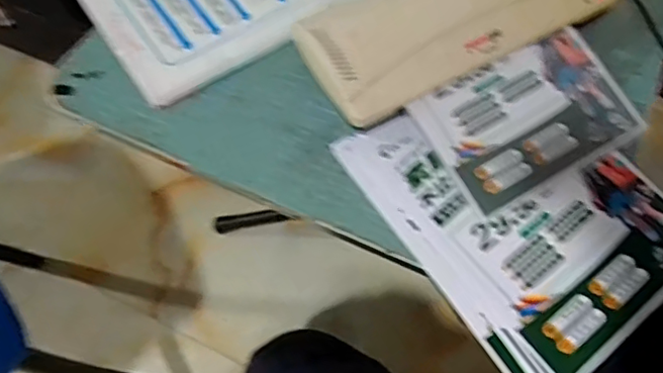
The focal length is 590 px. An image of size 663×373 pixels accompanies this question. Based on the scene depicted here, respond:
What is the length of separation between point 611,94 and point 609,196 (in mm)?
124

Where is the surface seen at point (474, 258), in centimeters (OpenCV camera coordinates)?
(13.0, 6.5, 52.1)

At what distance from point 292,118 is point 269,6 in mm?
162

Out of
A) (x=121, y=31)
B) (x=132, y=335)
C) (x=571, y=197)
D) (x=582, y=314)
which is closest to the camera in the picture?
(x=582, y=314)

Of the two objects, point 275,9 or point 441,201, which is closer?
point 441,201

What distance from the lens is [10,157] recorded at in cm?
113.5

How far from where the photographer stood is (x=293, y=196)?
0.569 m

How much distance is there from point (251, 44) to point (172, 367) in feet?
1.797

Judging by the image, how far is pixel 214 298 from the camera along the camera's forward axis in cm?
100.4

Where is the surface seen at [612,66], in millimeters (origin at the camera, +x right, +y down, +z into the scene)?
(316, -135, 623)

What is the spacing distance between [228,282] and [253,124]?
0.468m

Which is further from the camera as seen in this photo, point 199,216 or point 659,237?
point 199,216

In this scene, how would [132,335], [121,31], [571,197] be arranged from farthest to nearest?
[132,335] > [121,31] > [571,197]

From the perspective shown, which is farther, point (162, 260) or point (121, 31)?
point (162, 260)

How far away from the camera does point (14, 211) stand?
1.085 meters

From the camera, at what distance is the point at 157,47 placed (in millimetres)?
665

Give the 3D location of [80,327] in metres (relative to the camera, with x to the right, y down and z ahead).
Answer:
(-0.389, 0.218, 0.978)

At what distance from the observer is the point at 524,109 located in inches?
22.50

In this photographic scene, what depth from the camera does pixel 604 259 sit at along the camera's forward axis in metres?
0.508

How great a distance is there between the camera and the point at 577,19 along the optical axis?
0.624 m

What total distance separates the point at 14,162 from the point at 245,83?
2.278 feet

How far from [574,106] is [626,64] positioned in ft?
0.351

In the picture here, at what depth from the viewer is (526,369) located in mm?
476
